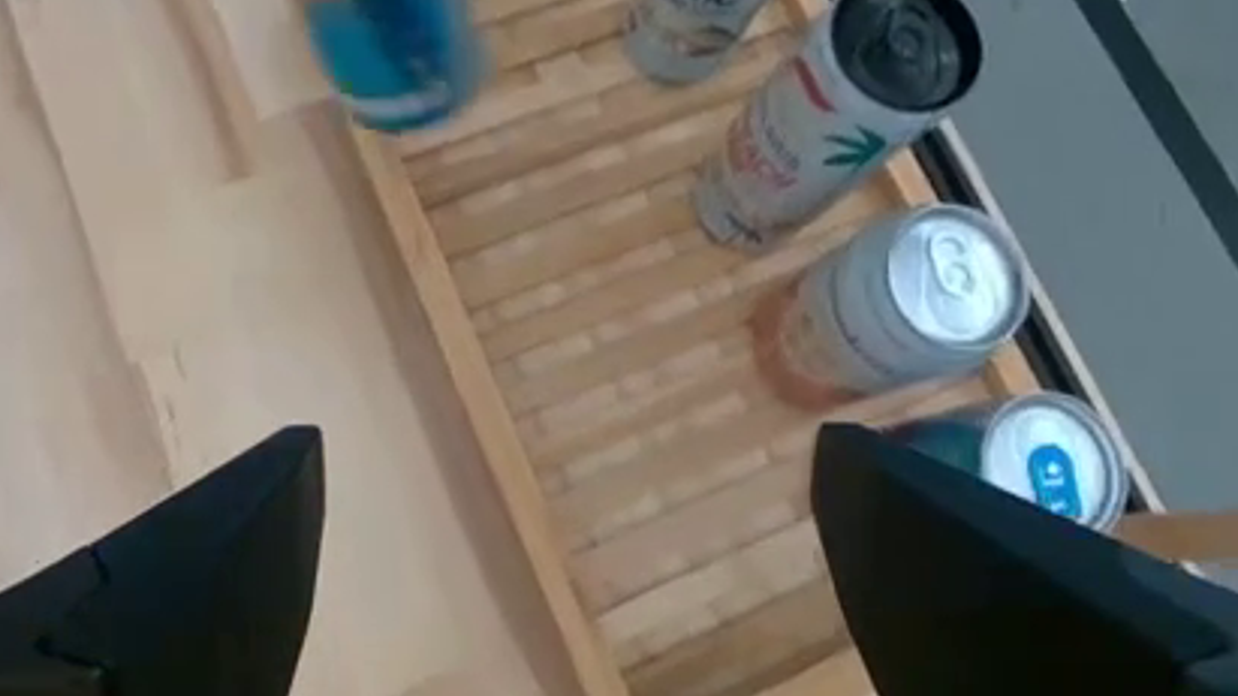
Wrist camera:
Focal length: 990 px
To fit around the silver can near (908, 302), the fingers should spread 5.9 centimeters.
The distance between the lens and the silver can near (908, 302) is 34.8 centimeters.
